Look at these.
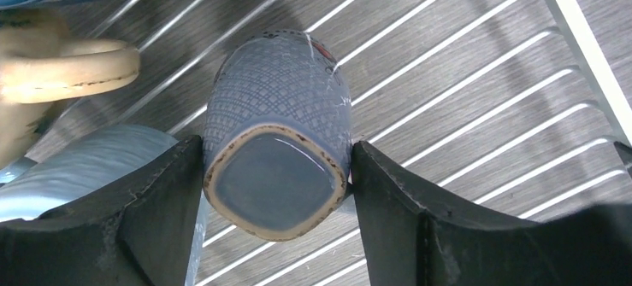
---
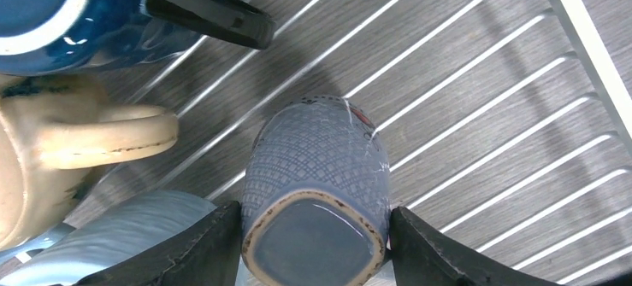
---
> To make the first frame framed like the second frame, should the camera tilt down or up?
up
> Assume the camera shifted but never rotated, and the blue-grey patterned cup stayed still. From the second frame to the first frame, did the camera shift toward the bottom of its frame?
yes
